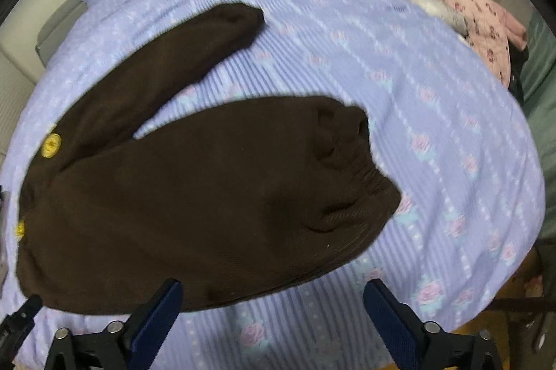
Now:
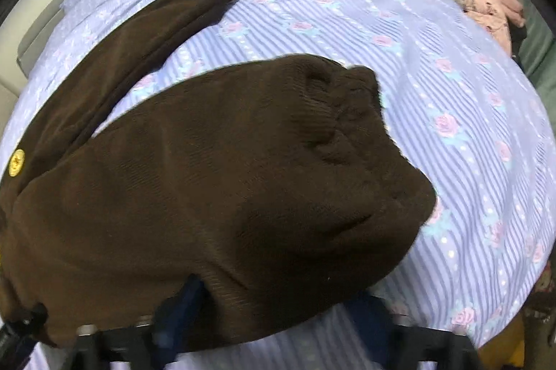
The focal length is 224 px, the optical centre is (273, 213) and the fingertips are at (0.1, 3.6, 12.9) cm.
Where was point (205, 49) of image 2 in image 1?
[242, 73]
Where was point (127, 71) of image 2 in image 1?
[173, 80]
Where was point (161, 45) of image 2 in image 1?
[204, 62]
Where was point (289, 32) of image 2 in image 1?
[307, 66]
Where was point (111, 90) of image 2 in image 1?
[158, 94]
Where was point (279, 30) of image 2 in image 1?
[299, 63]
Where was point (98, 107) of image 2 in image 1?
[148, 107]
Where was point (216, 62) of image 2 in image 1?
[251, 86]
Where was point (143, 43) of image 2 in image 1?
[187, 58]
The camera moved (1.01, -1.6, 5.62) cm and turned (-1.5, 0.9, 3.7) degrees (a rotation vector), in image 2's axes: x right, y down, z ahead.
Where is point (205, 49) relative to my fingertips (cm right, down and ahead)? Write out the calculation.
Match in image 1: (242, 73)
Lens distortion: too large to triangulate
Depth ≈ 14.5 cm
Right of the camera ≈ -5.7 cm
Down from the camera ≈ -14.0 cm
From the fingertips = (right, down, depth) − fingertips = (-5.7, -14.0, 14.5) − (0.1, 3.6, 12.9) = (-5.8, -17.6, 1.6) cm
Between the fingers? no
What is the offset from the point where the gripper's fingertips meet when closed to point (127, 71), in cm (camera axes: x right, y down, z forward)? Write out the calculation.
Match in image 1: (173, 80)
Lens distortion: too large to triangulate
Depth ≈ 15.0 cm
Right of the camera ≈ -14.3 cm
Down from the camera ≈ -14.0 cm
From the fingertips = (right, down, depth) − fingertips = (-14.3, -14.0, 15.0) − (0.1, 3.6, 12.9) = (-14.4, -17.6, 2.1) cm
Between the fingers? no
